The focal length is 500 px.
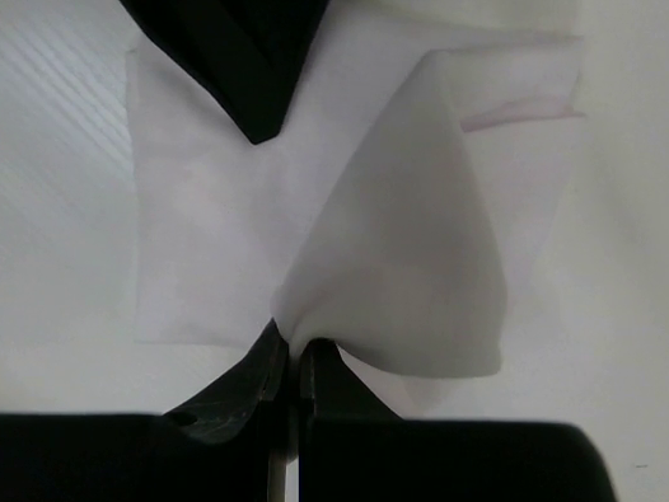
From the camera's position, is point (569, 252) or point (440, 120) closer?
point (440, 120)

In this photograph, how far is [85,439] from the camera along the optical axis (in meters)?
0.032

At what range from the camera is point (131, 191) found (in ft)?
0.711

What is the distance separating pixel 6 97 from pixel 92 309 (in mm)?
106

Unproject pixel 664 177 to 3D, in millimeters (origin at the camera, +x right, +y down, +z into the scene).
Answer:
(149, -33, 228)

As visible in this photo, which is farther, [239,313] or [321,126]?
[239,313]

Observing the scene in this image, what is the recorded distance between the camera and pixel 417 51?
0.193 meters

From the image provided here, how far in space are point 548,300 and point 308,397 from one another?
0.209 meters

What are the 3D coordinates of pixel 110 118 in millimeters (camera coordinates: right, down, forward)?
(-92, -54, 201)

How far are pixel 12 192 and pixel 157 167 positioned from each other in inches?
2.73

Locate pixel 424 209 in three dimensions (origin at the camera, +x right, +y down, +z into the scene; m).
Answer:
(0.040, -0.019, 0.224)

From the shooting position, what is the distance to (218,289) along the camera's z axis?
0.793 ft

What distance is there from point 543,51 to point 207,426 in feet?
0.628

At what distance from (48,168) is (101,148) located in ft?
0.089

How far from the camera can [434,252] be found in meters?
0.230

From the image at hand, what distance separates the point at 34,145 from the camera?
0.679 ft

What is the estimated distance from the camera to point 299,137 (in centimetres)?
20.6

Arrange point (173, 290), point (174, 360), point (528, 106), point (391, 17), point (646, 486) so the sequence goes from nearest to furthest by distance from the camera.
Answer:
point (391, 17) < point (528, 106) < point (173, 290) < point (174, 360) < point (646, 486)

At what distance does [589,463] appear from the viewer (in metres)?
0.032

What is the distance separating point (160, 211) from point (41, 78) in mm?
69

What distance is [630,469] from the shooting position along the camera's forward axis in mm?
331

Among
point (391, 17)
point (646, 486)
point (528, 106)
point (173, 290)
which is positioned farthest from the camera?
point (646, 486)

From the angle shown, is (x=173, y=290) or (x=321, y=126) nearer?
(x=321, y=126)
